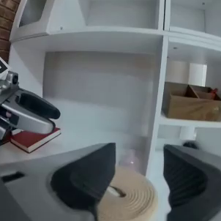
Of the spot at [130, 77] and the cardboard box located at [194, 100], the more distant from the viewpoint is the spot at [130, 77].
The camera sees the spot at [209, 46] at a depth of 19.6 cm.
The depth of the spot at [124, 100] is 65.8 cm.
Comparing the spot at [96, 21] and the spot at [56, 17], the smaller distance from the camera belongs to the spot at [56, 17].
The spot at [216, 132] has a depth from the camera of 30.1 cm.
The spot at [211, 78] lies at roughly 32.8 cm from the camera.
